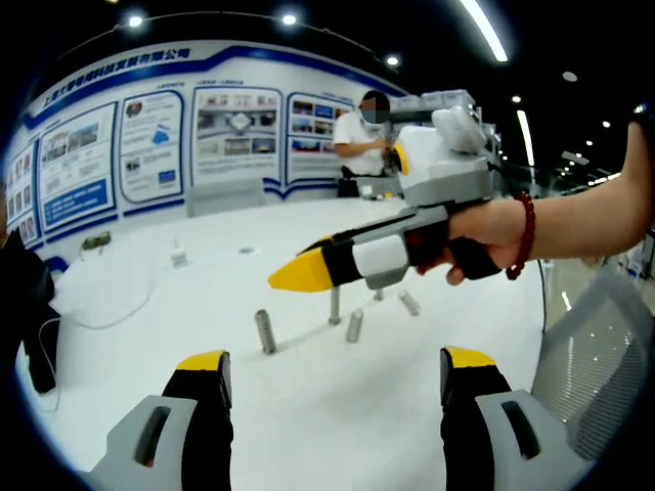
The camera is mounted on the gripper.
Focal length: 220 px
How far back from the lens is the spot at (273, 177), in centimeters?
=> 219.5 centimeters
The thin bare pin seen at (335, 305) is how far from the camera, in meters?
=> 0.268 meters
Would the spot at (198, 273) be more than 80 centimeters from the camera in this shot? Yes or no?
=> no
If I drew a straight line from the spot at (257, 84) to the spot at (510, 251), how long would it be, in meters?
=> 2.493 meters
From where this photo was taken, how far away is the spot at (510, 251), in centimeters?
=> 12.9 centimeters
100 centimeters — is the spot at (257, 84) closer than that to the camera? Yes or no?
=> no
